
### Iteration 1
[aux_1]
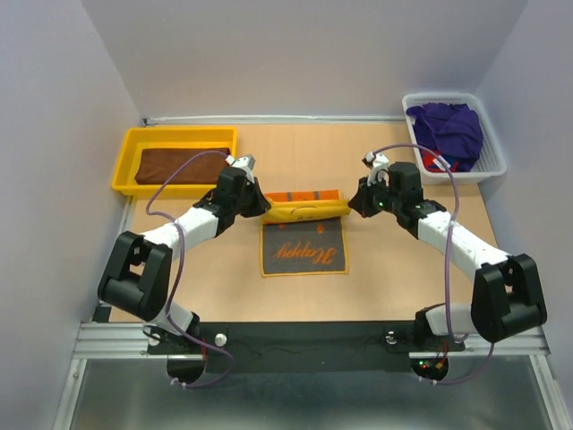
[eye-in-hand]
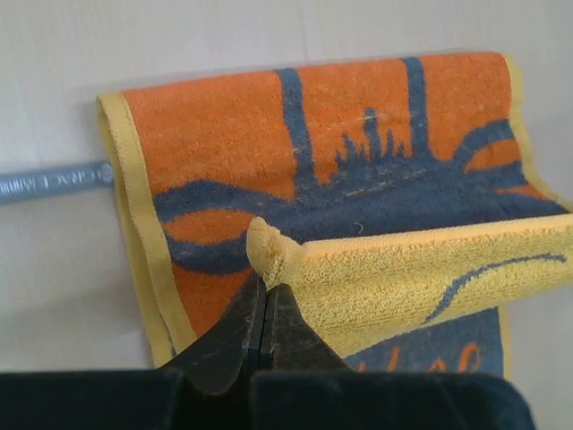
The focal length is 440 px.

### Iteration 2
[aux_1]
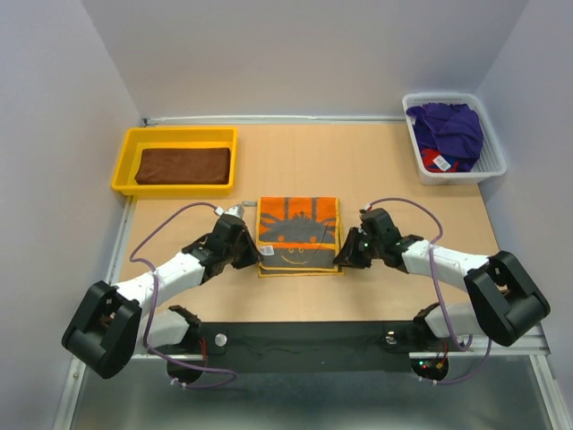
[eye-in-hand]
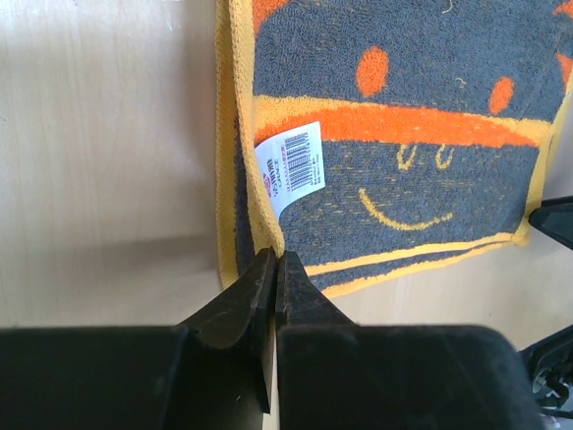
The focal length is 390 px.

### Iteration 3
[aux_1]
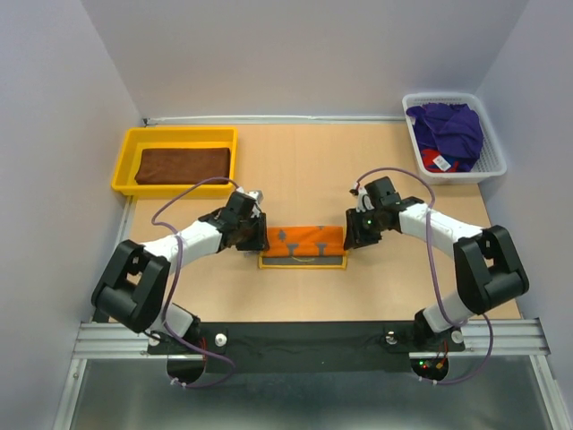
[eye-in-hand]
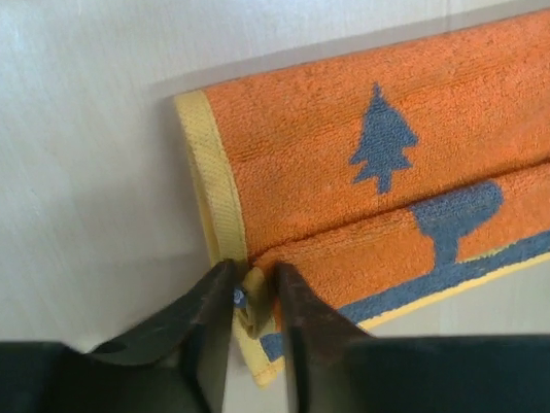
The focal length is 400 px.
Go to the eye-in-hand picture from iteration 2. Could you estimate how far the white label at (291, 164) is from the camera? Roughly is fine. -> 6 in
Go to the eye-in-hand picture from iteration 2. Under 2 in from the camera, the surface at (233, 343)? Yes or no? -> No
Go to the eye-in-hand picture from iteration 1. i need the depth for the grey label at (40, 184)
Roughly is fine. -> 7 in
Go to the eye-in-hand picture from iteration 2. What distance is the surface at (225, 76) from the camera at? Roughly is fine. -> 6 in
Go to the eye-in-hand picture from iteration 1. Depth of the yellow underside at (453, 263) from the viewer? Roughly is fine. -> 7 in
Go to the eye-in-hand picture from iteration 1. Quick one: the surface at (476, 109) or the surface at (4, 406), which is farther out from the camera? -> The surface at (476, 109)
